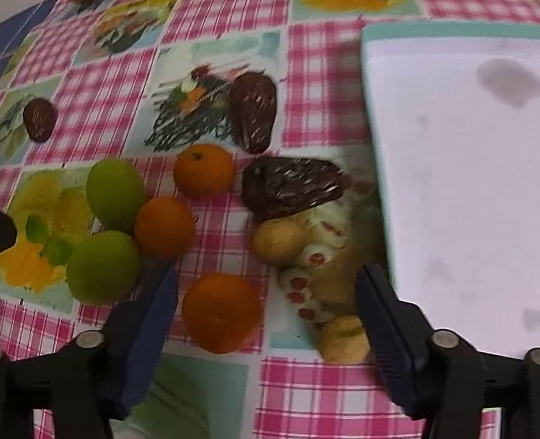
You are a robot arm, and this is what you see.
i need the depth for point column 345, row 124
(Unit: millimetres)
219 mm
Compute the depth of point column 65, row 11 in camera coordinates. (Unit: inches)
16.1 in
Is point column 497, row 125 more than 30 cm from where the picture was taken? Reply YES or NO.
NO
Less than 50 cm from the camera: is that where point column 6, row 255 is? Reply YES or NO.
YES
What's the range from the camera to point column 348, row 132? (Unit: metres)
0.215 m
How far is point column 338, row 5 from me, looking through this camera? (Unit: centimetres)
26.4 cm
